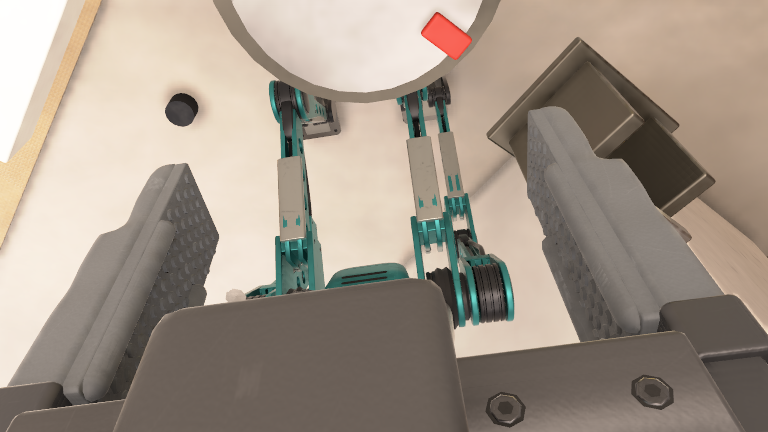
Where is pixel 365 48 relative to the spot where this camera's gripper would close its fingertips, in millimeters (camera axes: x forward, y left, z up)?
(168, 5, 90)

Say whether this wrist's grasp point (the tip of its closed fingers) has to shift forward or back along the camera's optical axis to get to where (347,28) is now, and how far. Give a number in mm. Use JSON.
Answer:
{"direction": "forward", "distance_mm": 160}

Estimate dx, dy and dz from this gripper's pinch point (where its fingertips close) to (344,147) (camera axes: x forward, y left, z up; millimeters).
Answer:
(1297, 100, 173)

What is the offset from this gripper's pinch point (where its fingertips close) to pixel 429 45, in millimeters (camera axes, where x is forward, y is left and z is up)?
(168, -34, 92)

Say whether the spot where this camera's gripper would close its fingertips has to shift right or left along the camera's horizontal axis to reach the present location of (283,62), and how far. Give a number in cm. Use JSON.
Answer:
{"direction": "left", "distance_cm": 5.5}

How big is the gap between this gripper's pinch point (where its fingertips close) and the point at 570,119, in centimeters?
5.9

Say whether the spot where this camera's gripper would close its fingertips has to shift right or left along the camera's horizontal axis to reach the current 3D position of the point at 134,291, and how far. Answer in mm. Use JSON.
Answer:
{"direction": "left", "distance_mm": 46}

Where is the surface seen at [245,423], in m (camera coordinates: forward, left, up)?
(0.045, 0.012, -0.017)

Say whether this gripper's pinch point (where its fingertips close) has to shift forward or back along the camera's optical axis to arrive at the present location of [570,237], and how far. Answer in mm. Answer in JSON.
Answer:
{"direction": "back", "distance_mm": 38}

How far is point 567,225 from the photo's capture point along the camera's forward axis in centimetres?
11.3

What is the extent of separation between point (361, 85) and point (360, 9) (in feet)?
0.15

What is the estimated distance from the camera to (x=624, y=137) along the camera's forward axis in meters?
0.31

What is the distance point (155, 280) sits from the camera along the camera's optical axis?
125mm

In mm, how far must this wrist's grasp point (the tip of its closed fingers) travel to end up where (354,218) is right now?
1447

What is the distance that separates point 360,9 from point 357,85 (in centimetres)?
4.7

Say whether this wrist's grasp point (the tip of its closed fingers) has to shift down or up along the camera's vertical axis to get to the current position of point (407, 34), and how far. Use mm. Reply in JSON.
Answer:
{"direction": "up", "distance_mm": 97}

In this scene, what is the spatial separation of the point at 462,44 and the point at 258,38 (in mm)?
121

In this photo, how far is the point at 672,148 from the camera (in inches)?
14.01

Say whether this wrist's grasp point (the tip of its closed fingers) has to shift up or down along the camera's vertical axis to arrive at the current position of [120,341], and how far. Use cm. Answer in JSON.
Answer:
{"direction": "down", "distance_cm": 3.5}

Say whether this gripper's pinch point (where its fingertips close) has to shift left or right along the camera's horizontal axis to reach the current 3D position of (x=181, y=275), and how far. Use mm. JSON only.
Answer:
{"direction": "left", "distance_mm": 45}
